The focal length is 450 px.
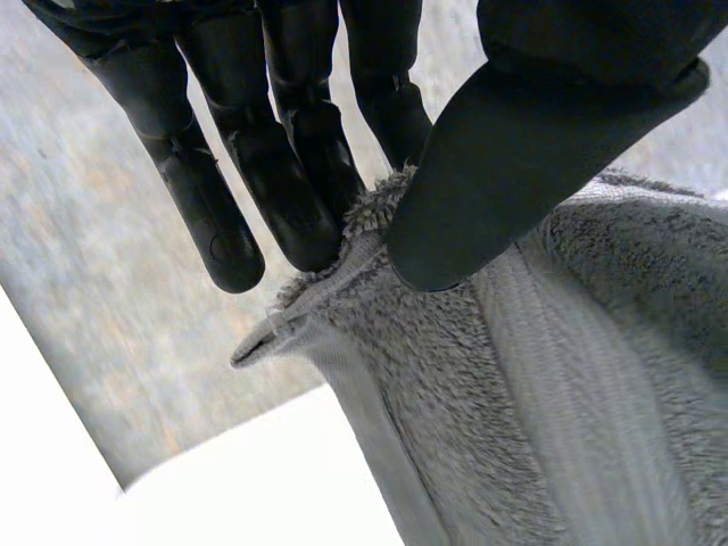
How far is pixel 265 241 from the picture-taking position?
0.663 m

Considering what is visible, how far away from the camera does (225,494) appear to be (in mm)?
526

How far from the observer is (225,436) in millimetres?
678

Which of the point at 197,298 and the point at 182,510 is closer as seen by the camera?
the point at 182,510

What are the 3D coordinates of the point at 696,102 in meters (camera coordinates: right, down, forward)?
(0.586, -0.308, 0.783)

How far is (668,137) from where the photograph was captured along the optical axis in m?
0.780

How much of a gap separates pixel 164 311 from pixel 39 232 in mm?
194

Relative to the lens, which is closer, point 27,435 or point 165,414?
point 27,435

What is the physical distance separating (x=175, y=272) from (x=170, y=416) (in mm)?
219

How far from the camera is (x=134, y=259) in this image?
633 millimetres

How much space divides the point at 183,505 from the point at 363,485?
0.829 ft

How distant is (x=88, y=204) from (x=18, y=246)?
0.107 metres

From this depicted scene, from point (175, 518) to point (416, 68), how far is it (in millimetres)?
692

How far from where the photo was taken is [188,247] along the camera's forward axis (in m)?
0.644

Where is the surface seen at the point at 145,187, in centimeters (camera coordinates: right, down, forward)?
(-30.9, -12.6, 62.4)

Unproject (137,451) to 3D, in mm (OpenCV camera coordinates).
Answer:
(-341, 261, 663)

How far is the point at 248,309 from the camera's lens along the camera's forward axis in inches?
26.49

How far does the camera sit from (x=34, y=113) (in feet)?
1.928

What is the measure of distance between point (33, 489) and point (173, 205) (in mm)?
380

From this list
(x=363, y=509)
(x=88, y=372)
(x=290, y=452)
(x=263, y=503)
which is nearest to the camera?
(x=363, y=509)

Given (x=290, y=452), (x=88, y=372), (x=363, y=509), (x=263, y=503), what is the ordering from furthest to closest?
(x=88, y=372) > (x=290, y=452) > (x=263, y=503) > (x=363, y=509)

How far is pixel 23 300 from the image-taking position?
61.0cm

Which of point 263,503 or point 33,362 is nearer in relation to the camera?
point 263,503
